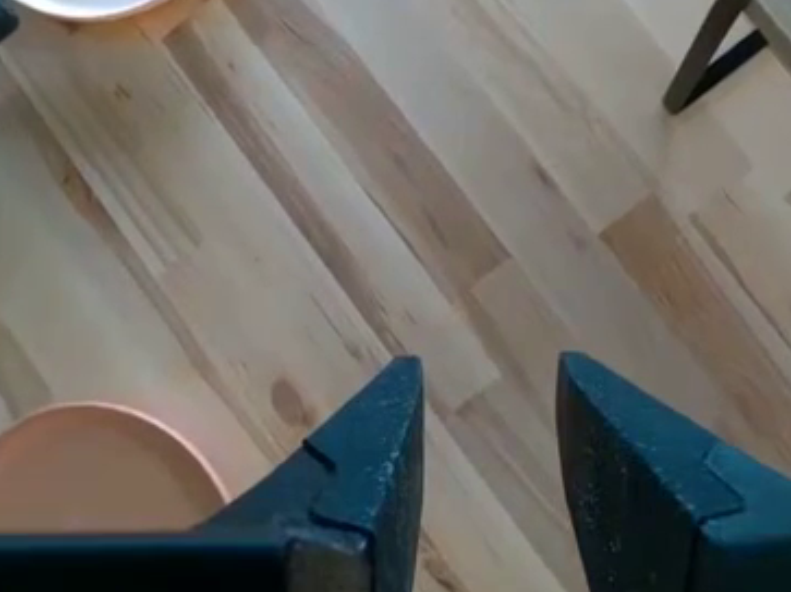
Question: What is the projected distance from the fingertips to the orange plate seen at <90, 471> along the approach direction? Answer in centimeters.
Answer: 25.4 cm

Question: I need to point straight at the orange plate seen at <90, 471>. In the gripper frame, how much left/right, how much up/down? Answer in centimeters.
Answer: Left by 21.1 cm, then down by 20.7 cm

